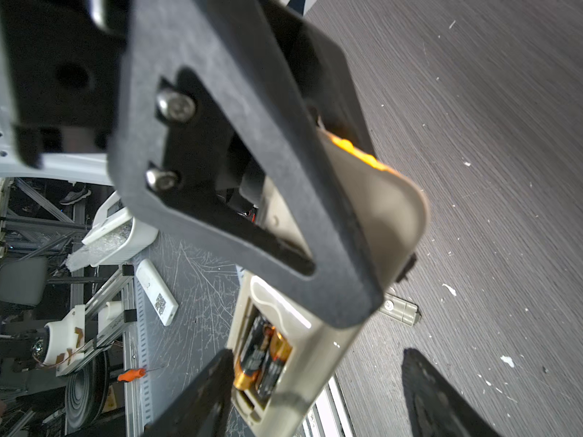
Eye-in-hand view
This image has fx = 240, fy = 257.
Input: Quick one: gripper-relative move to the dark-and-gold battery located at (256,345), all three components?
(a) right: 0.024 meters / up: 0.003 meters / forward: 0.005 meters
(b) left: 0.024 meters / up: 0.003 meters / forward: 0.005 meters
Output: b
